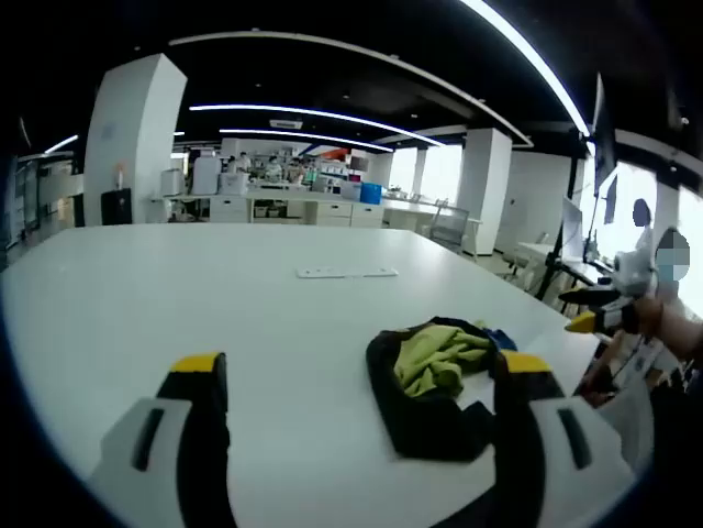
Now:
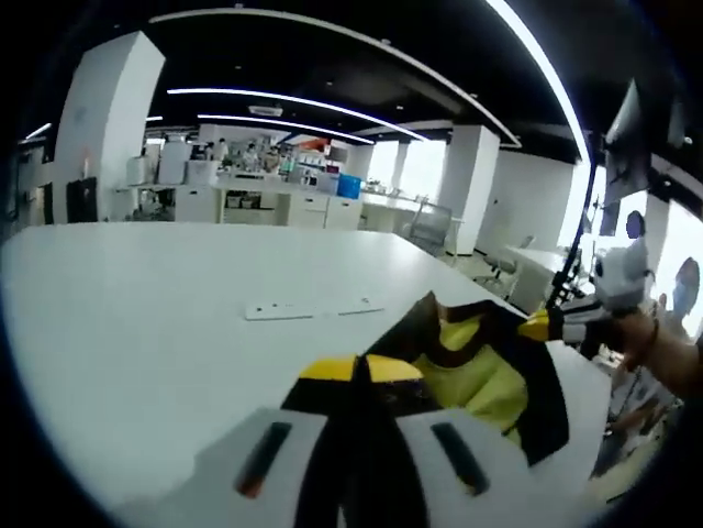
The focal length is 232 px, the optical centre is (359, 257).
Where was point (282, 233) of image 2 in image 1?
[313, 230]
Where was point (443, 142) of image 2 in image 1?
[459, 146]
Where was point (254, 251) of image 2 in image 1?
[297, 241]
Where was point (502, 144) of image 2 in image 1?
[514, 145]
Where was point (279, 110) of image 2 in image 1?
[299, 123]
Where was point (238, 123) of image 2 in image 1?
[260, 137]
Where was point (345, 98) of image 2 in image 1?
[362, 109]
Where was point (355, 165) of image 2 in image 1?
[376, 173]
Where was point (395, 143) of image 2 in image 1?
[414, 150]
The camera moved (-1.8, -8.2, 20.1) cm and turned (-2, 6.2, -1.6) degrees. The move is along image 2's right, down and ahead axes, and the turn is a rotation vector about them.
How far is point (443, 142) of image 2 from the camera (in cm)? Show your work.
Same point in image 1: (459, 146)
Lens distortion: too large to triangulate
Estimated depth ~ 512.9 cm
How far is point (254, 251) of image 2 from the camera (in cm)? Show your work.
Same point in image 1: (297, 241)
Lens distortion: too large to triangulate
Estimated depth ~ 63.1 cm
